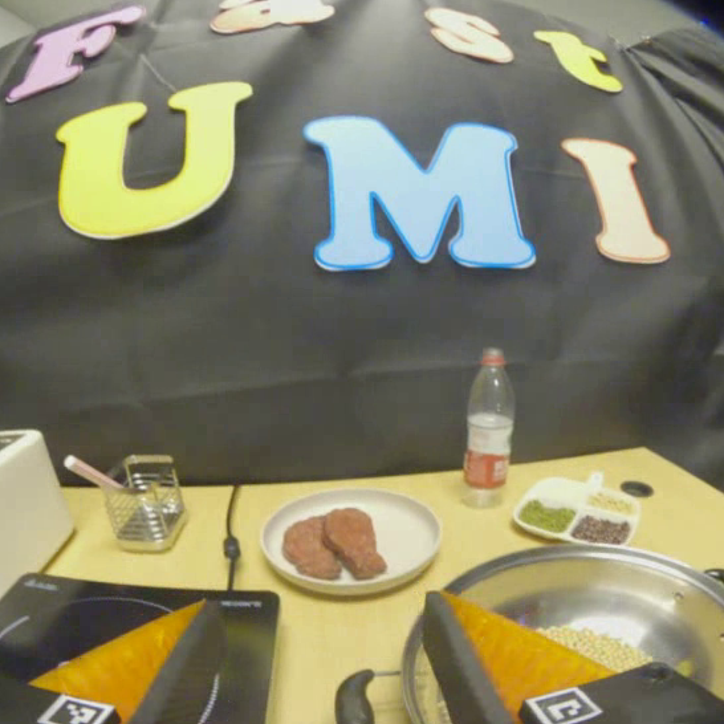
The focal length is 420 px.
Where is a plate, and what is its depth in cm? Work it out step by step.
Pixel: (403, 521)
Endpoints: (261, 541), (439, 541)
Apparent size = 439 − 261 = 178 px
Actual size ≈ 21.2 cm
Depth = focal length × actual size / apparent size = 420 × 21.2 / 178 = 50.0 cm
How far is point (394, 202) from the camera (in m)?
0.558
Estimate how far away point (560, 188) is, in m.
0.522
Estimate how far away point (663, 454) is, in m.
0.629
